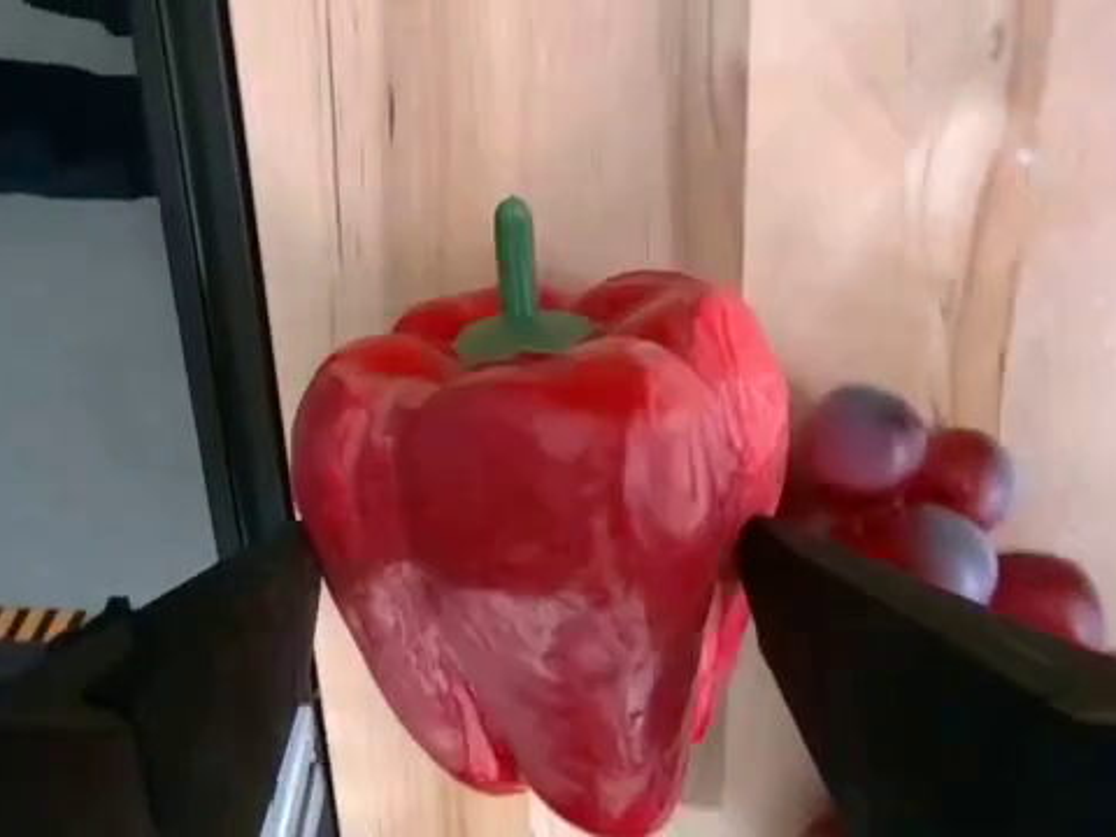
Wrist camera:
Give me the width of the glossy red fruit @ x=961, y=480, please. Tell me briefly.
Probably around 15 mm.

